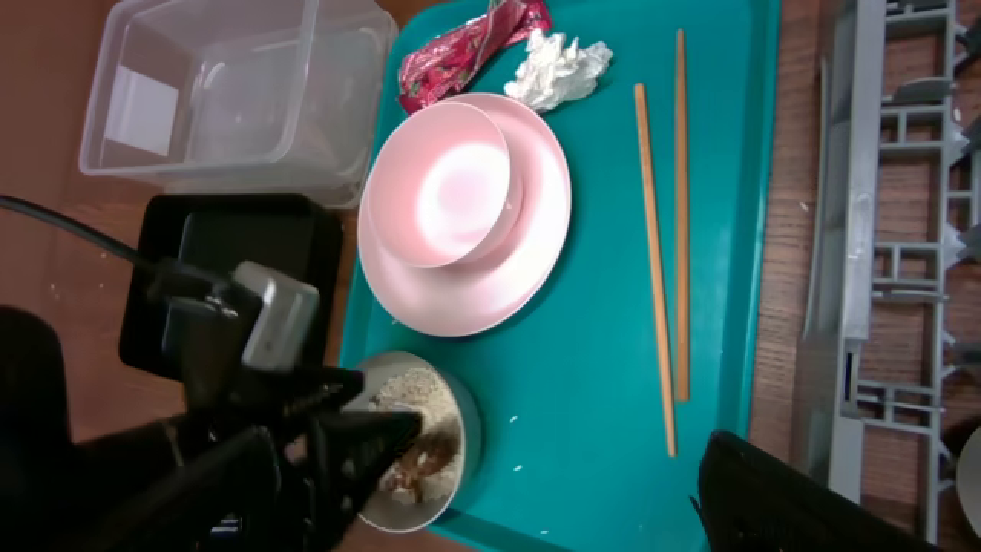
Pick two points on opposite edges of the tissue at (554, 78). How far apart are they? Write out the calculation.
Actual span ≈ 5.3 cm
Edge pixels: (538, 111), (574, 39)
Apparent span = √((574 − 538)² + (111 − 39)²) = 80 px
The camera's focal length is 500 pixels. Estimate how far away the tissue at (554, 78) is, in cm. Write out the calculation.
Depth = focal length × actual span / apparent span = 500 × 5.3 / 80 = 33.1 cm
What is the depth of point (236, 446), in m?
0.08
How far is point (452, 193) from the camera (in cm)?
38.5
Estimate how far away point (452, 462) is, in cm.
34.6
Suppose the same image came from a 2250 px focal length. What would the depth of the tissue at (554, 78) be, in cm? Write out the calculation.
Depth = focal length × actual span / apparent span = 2250 × 5.3 / 80 = 149.1 cm
